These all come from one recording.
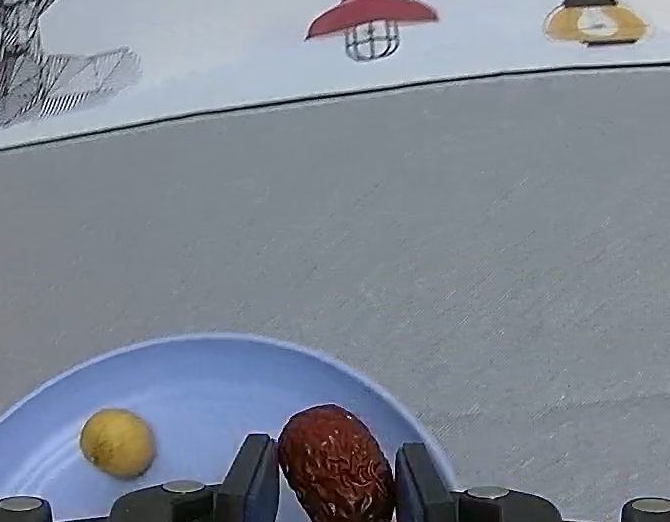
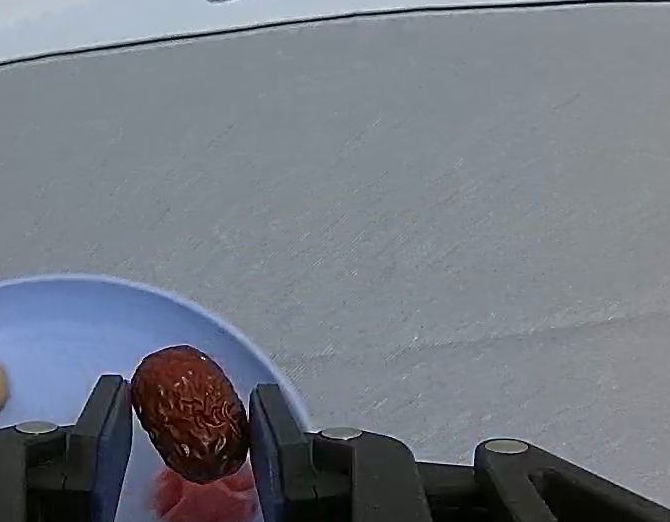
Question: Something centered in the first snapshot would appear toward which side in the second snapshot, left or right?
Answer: left

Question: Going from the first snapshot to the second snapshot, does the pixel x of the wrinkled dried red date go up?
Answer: no

